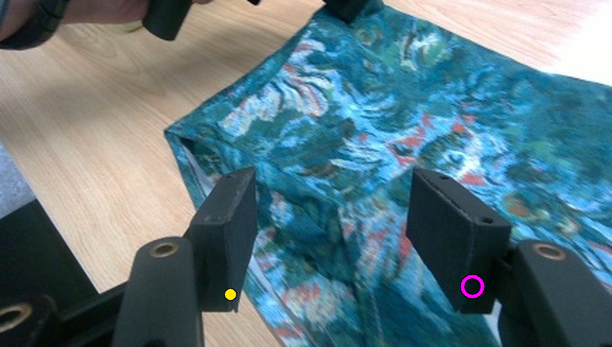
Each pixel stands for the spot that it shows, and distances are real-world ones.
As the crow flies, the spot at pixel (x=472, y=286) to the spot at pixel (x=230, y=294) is 6 cm.
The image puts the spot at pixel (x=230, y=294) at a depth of 7 cm.
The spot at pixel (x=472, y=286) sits 7 cm from the camera.
